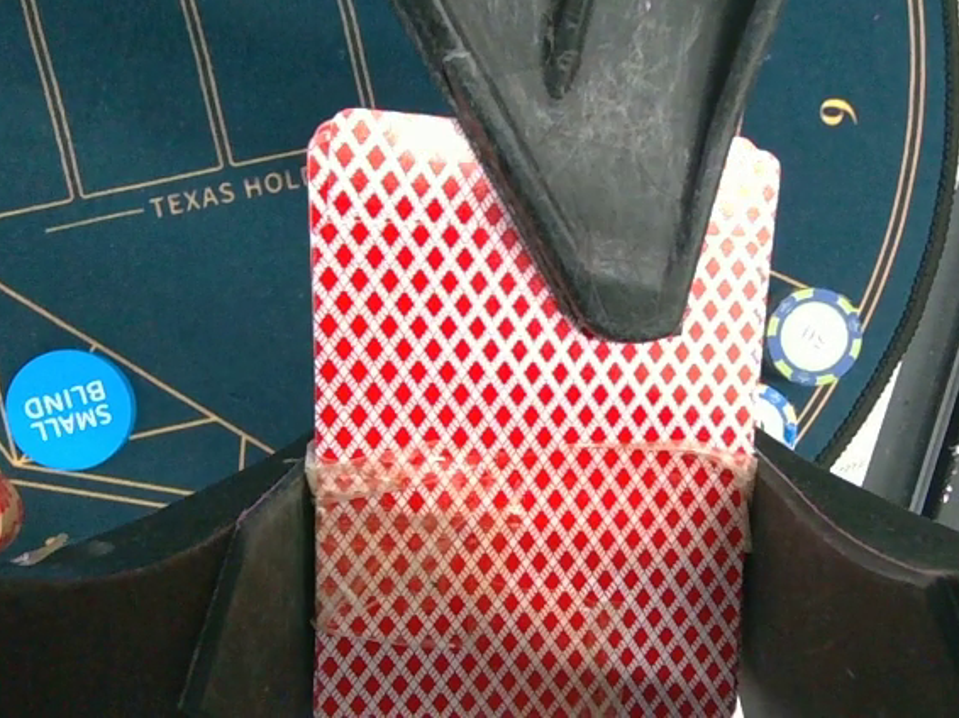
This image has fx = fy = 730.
How about the blue small-blind disc located at column 68, row 392, does it exceed 100mm across? Return a boolean. Answer: false
The blue small-blind disc located at column 68, row 392 from the red-backed card deck located at column 532, row 463, distance, in millimetres? Answer: About 275mm, straight-line.
How far back from the lens is the blue small-blind disc located at column 68, row 392, in millimetres? Answer: Its depth is about 297mm.
